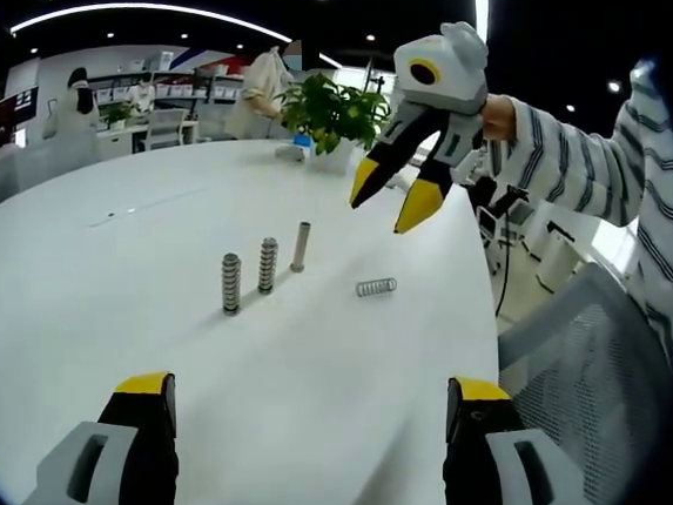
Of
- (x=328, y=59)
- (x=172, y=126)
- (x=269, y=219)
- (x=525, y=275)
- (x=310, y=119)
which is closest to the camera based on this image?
(x=269, y=219)

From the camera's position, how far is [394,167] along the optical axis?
0.701ft

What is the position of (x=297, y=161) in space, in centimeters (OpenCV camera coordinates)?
(-13.9, -33.9, 87.2)

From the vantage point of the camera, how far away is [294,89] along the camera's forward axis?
668 millimetres

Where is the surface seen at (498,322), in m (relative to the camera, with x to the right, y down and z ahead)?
(1.381, 0.562, 1.715)

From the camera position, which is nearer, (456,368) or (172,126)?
(456,368)

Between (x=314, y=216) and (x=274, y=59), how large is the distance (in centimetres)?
139.9

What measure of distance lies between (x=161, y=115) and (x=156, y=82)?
3169mm

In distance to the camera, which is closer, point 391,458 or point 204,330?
point 391,458

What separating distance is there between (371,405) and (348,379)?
1.13 inches

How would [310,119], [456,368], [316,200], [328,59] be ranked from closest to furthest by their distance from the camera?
1. [456,368]
2. [316,200]
3. [310,119]
4. [328,59]

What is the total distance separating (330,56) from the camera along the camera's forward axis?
4630 mm

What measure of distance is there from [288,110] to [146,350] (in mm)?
797

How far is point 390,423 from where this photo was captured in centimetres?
14.9

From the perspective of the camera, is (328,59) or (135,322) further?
(328,59)

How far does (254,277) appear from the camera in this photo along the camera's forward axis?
0.257 m

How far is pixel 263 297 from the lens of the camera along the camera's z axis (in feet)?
0.772

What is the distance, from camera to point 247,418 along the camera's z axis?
12.9 centimetres

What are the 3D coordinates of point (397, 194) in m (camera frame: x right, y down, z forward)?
(0.195, -0.185, 0.761)

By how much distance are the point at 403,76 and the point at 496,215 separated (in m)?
2.533

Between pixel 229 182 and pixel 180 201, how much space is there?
157 millimetres

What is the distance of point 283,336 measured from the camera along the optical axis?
20.1cm

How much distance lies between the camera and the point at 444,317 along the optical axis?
275 millimetres
